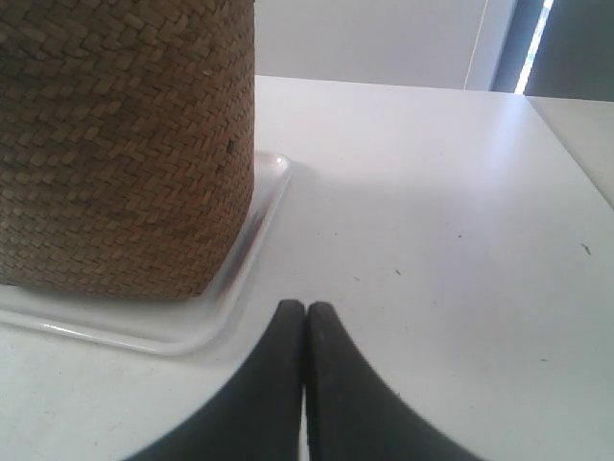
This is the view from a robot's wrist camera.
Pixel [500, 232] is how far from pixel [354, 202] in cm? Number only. 13.0
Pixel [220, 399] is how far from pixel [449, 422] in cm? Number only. 23.1
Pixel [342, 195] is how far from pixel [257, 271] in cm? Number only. 13.2
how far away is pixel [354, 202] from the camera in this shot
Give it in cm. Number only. 44.6
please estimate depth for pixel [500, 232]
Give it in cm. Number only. 41.2
